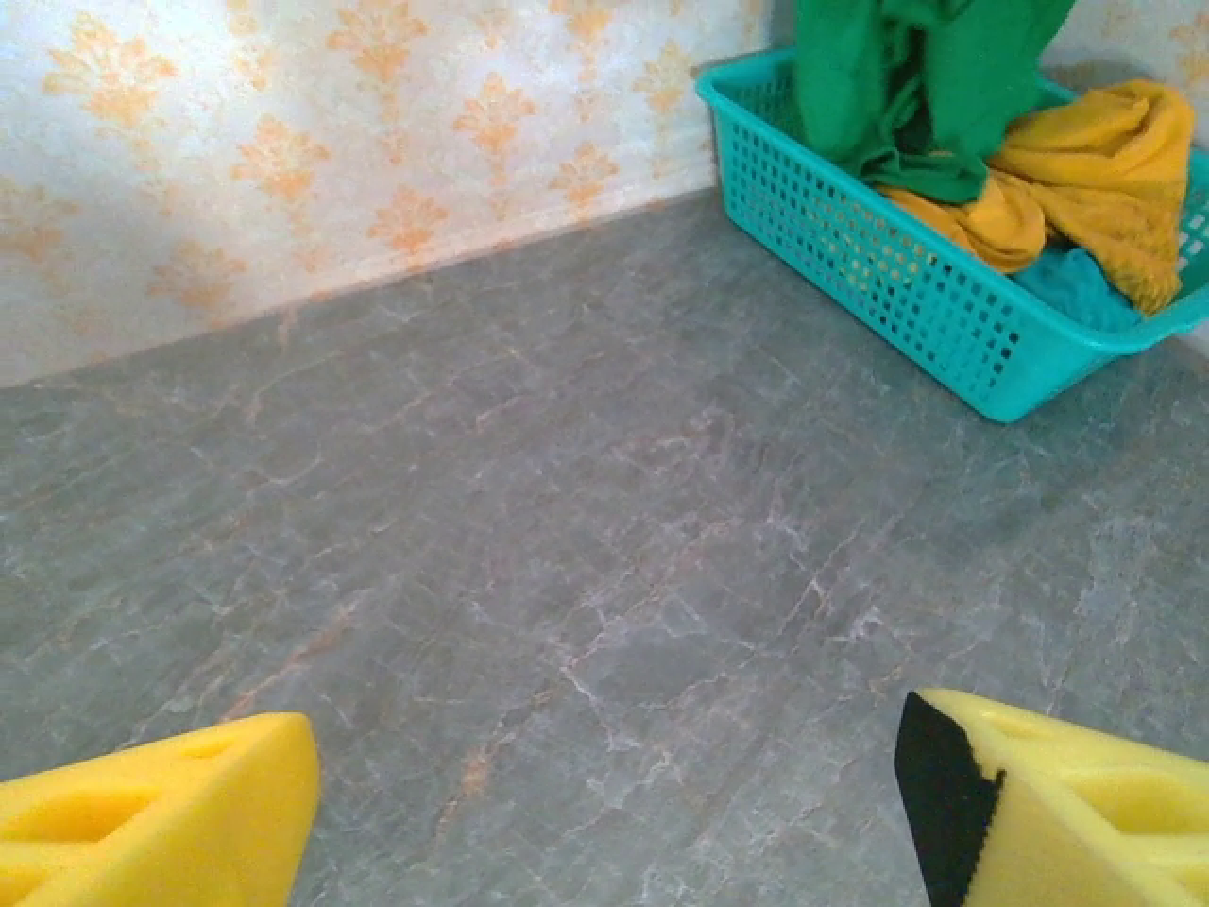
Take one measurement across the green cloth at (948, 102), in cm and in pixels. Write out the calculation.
True size ≈ 15.4 cm
Endpoints: (796, 102), (1036, 102)
Size in the image = 1036 - 796 = 240 px
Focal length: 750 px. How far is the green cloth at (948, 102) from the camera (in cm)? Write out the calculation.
Depth = focal length × true size / size in the image = 750 × 15.4 / 240 = 48.1 cm
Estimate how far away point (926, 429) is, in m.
0.470
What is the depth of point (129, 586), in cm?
36.8
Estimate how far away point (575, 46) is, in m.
0.494
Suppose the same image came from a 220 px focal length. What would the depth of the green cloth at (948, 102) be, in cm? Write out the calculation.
Depth = focal length × true size / size in the image = 220 × 15.4 / 240 = 14.1 cm
